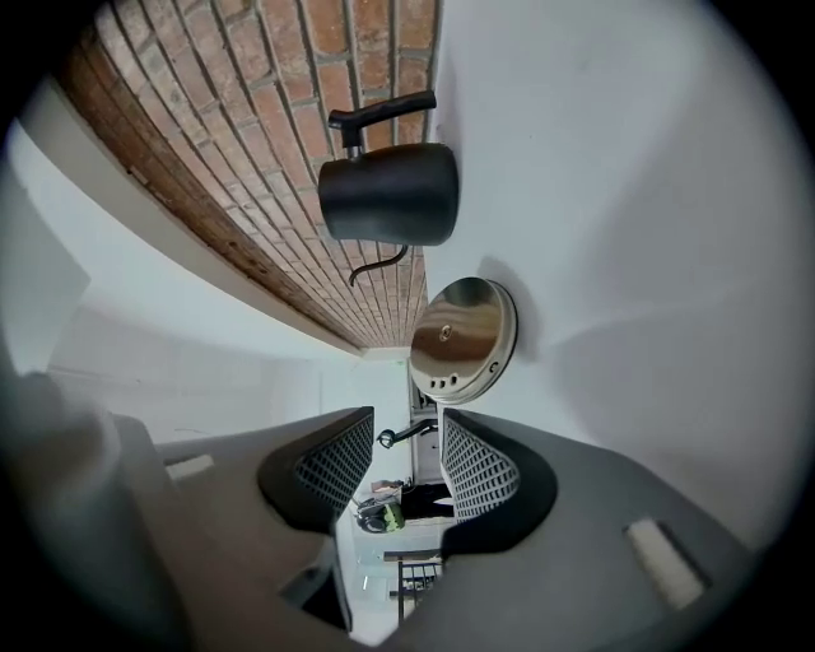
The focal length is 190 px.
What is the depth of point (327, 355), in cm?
242.5
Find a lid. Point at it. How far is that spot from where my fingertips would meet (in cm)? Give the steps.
Where the fingertips would meet: pixel (394, 410), depth ≈ 10.7 cm
Lid: pixel (462, 338), depth ≈ 11.3 cm
Ahead = object depth - fingertip depth = 11.3 - 10.7 = 0.6 cm
Right of the fingertips ≈ 4.1 cm
Down from the fingertips ≈ -4.2 cm
Distance = sqrt(ahead^2 + right^2 + down^2) = sqrt(0.6^2 + 4.1^2 + (-4.2)^2) = 5.9 cm
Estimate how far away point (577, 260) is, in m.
0.057
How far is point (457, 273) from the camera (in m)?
0.204
